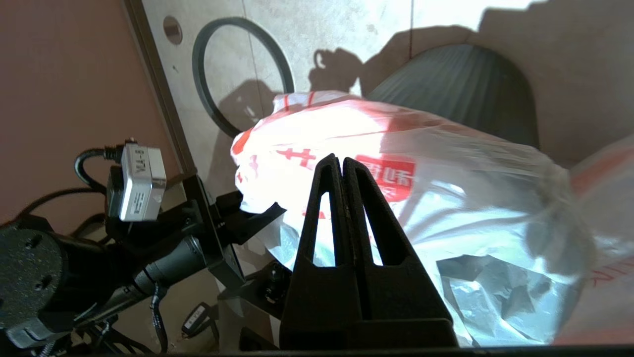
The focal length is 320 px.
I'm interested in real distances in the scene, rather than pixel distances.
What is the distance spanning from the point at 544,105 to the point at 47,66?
0.84m

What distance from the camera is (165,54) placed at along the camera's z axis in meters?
0.76

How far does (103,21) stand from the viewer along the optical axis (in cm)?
66.5

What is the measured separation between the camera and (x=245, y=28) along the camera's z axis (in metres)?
0.59

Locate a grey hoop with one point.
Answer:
(242,74)

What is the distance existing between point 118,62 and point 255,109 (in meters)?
0.33

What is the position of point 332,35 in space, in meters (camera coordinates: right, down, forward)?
(0.024, -0.225, 0.496)

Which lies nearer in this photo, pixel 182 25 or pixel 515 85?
pixel 515 85

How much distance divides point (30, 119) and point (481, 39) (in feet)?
2.57

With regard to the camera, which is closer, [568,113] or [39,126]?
[568,113]

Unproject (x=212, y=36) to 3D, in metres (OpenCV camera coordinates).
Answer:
(-0.216, -0.296, 0.658)

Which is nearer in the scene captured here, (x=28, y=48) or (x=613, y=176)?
(x=613, y=176)

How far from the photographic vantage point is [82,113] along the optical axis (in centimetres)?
67.5

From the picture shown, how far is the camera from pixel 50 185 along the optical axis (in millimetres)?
659

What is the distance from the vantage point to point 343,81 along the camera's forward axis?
0.52m

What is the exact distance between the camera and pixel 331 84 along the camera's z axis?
1.753 feet

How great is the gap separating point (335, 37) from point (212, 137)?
0.45 m

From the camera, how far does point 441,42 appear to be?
0.42 metres
